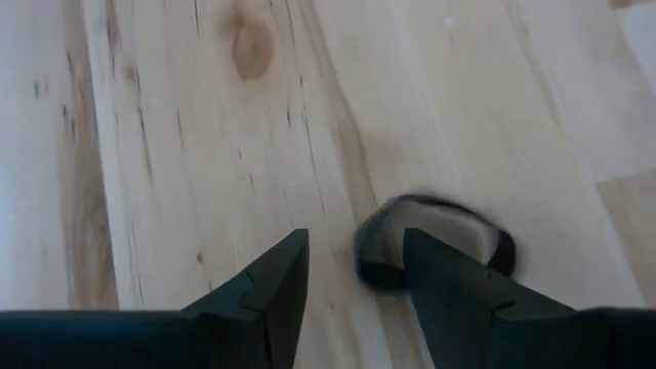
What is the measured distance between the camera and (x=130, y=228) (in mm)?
120

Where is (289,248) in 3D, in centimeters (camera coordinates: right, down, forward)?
(-1.1, 1.6, 8.7)

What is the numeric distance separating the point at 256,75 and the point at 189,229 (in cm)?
6.5

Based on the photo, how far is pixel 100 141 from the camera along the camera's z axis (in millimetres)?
126

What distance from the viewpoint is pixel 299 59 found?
13.4 centimetres

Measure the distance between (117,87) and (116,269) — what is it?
0.071 metres

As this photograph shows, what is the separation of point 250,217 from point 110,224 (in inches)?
2.02

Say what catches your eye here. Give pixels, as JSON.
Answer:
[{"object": "black rubber band", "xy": [482, 231]}]

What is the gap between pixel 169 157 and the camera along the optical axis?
0.125 meters

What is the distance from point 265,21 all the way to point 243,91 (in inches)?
1.30

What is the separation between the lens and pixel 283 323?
0.070 metres

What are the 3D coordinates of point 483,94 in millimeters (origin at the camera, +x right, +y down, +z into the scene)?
(61, -37, 132)

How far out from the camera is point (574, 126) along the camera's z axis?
0.427ft

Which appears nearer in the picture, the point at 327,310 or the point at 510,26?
the point at 327,310

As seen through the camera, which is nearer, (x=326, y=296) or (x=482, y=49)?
(x=326, y=296)

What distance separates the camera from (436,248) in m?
0.088

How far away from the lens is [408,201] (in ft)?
0.402
